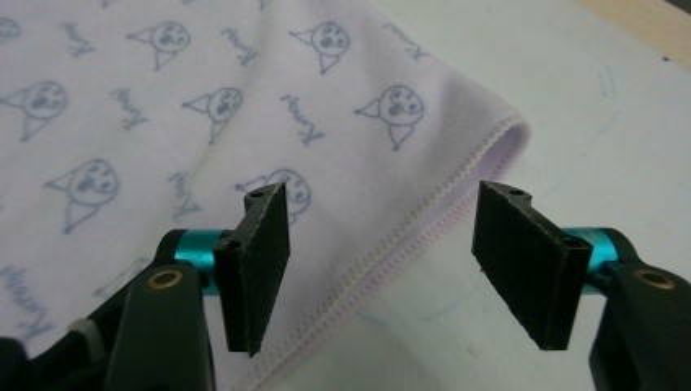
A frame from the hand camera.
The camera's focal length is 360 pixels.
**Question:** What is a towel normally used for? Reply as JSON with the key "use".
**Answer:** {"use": "drying or wiping things"}

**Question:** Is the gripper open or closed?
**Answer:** Open

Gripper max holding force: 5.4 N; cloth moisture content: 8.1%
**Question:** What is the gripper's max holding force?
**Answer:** 5.4 N

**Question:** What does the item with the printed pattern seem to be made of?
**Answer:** Soft fabric

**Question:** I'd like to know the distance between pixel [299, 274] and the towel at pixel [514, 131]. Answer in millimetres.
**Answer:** 111

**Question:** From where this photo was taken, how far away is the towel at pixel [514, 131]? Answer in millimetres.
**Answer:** 156

